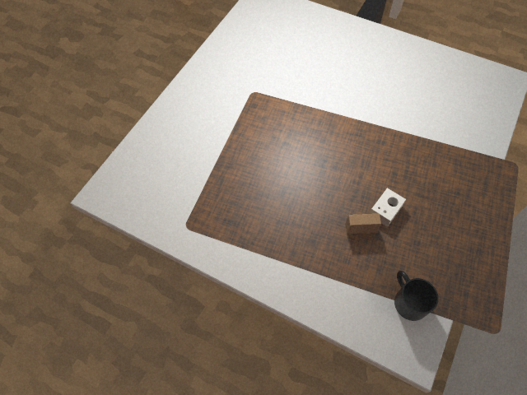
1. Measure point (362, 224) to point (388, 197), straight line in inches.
4 inches
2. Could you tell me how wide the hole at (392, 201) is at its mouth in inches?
1 inch
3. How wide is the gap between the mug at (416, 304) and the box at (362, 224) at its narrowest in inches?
4 inches
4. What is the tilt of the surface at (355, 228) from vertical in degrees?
2 degrees
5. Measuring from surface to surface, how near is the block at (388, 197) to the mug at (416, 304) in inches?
5 inches
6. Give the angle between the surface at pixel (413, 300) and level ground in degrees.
0 degrees
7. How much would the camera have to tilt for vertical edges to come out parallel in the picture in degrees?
61 degrees
